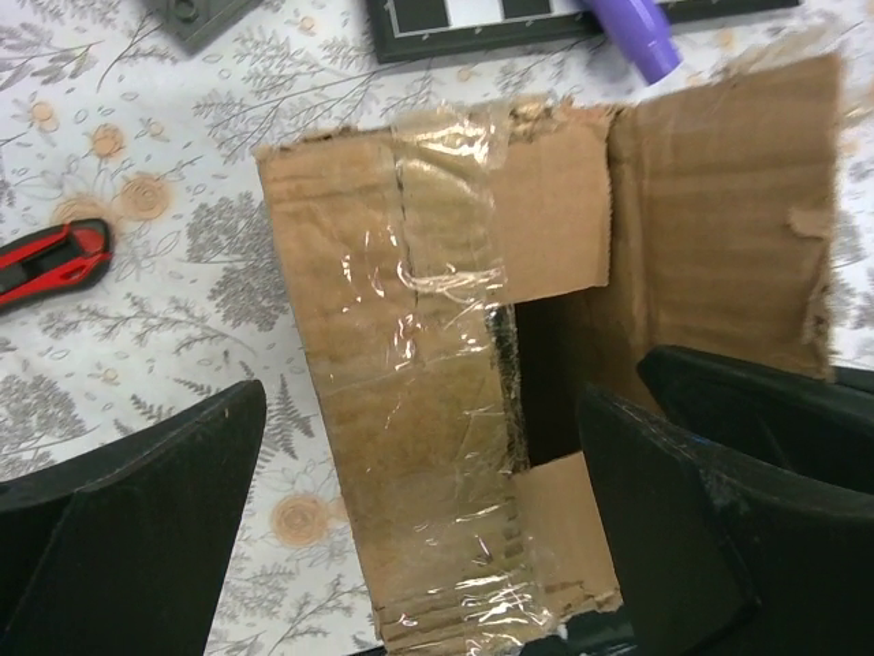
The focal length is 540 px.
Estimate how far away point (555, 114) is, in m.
0.149
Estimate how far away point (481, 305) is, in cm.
14.9
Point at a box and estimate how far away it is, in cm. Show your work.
Pixel: (426, 226)
Opposite edges: (323, 412), (825, 306)
Size in pixels = sqrt((825 - 323)^2 + (412 - 306)^2) = 513 px
True size: about 12.7 cm
Distance = focal length * true size / size in pixels = 540 * 12.7 / 513 = 13.4 cm
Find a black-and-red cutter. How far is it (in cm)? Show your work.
Pixel: (64, 258)
Opposite edges: (43, 229), (61, 292)
Size in pixels = sqrt((61 - 43)^2 + (292 - 229)^2) = 66 px
True size: about 3.8 cm
Distance = focal length * true size / size in pixels = 540 * 3.8 / 66 = 31.1 cm
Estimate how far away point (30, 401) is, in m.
0.335
